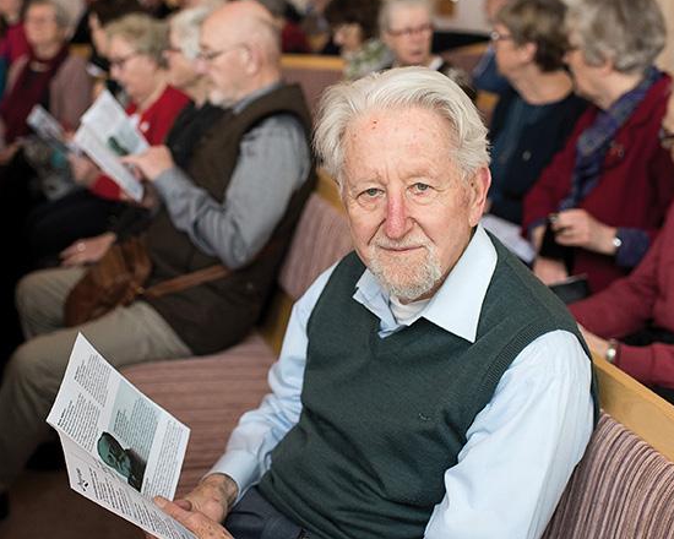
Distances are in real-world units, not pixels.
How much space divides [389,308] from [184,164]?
6.07 feet

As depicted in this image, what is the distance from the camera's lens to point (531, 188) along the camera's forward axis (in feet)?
11.7

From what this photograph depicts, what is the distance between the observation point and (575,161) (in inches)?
128

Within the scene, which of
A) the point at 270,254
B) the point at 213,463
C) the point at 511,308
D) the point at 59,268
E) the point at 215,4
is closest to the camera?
the point at 511,308

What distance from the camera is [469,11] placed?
8.91 m

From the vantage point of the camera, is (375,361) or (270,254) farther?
(270,254)

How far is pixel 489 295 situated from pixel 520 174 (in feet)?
6.70

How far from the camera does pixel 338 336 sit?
186cm

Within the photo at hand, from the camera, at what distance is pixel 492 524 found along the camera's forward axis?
1.50m

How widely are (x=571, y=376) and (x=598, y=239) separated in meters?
1.40

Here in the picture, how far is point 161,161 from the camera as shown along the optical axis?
3.01 metres

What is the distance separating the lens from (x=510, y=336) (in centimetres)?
158

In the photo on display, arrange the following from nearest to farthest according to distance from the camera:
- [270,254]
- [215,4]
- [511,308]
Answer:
[511,308] < [270,254] < [215,4]

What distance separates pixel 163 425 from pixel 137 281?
4.19 ft

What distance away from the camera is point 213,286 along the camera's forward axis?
9.67 ft

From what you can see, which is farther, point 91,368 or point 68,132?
point 68,132

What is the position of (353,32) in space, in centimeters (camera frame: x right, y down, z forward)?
(9, -132, 558)

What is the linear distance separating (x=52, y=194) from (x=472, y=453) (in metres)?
3.51

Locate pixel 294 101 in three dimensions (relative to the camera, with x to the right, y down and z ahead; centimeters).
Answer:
(-12, -49, 293)

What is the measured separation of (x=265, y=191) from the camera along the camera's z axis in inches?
111

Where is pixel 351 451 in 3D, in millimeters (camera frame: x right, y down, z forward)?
(25, 323, 1775)

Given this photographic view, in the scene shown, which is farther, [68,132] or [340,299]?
[68,132]

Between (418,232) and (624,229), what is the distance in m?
1.36
